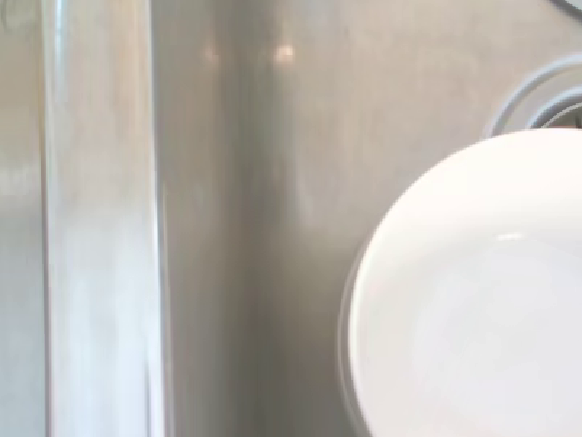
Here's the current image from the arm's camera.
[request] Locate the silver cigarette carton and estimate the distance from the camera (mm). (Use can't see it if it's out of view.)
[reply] can't see it
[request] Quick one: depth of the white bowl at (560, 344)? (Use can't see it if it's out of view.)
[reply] 348mm or so.
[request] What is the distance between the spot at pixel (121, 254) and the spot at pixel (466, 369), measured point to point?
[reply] 178mm or so.
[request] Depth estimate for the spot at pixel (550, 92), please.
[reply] I'd estimate 437mm.
